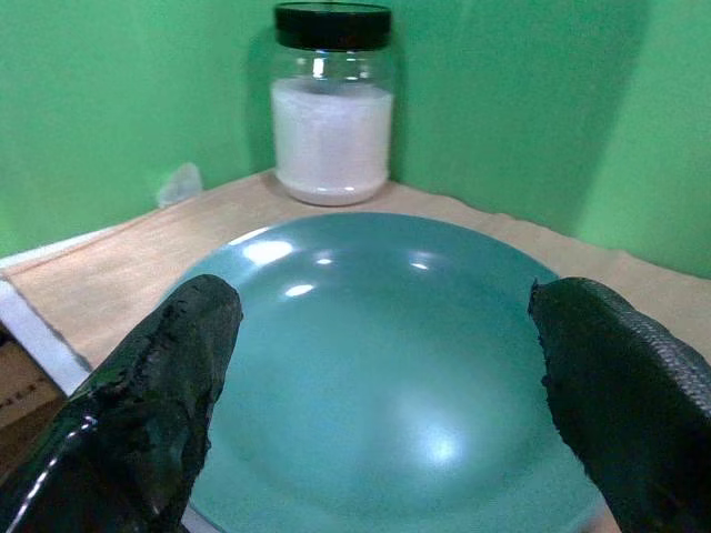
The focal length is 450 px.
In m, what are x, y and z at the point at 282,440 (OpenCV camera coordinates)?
(-0.031, 0.076, 0.191)

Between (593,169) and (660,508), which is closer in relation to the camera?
(660,508)

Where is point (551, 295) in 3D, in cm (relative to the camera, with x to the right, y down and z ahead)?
(4.0, 0.7, 9.1)

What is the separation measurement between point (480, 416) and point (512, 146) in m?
0.244

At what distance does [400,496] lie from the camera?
0.169 meters

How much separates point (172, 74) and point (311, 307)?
0.231 metres

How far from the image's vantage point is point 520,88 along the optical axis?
0.343 meters

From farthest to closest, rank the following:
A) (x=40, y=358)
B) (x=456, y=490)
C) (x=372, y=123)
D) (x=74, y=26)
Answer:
(x=372, y=123) → (x=74, y=26) → (x=40, y=358) → (x=456, y=490)

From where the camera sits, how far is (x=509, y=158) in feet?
1.218

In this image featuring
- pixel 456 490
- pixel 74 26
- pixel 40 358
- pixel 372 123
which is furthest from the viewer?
pixel 372 123

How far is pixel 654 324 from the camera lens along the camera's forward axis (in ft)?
0.236

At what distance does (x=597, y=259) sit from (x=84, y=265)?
1.223ft

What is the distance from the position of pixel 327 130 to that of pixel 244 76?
9.8cm

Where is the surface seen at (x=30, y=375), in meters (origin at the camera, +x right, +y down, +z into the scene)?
(-0.173, 0.061, 0.240)

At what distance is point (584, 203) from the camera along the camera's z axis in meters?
0.346

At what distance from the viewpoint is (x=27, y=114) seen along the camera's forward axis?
0.998 ft

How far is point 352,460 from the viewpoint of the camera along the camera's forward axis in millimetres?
186

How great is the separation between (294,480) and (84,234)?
0.933ft

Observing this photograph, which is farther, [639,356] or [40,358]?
[40,358]

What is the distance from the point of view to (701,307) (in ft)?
0.947

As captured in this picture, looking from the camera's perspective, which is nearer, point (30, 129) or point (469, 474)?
point (469, 474)

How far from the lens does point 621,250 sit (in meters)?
0.341
